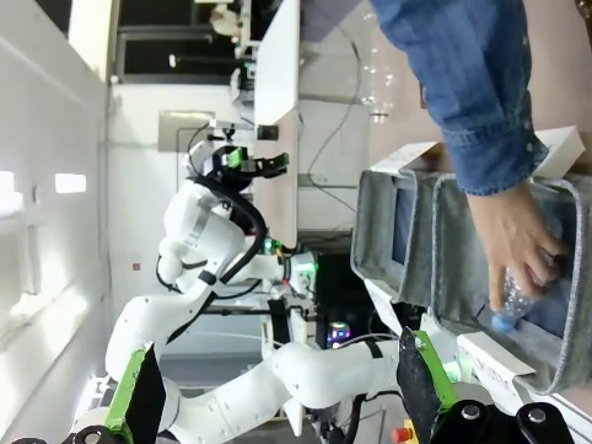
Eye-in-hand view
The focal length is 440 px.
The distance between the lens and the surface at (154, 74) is 227.1 in.
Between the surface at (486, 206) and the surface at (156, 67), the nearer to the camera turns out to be the surface at (486, 206).
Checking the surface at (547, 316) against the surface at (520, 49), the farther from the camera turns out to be the surface at (547, 316).
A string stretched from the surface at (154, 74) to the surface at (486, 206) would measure 240.6 in.
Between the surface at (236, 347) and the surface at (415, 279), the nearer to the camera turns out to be the surface at (415, 279).
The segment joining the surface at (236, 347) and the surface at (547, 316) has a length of 213.4 in.
